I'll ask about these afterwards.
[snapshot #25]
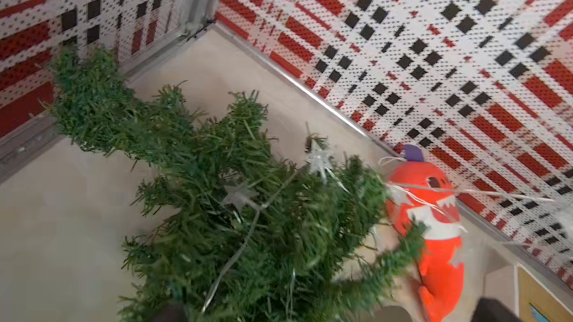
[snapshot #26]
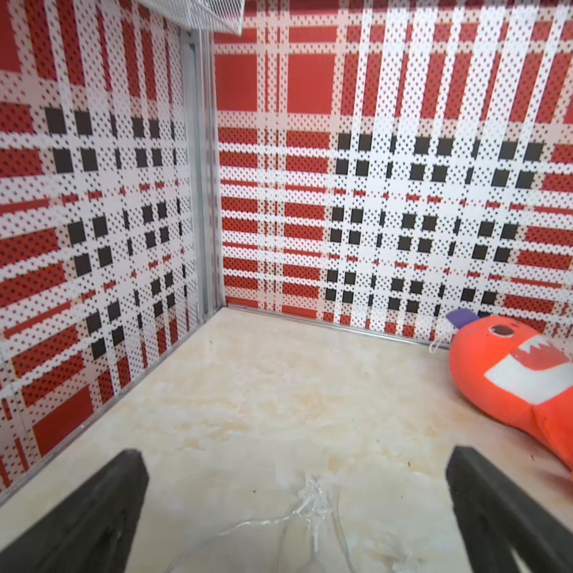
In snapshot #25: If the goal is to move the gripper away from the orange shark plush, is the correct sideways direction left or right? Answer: left
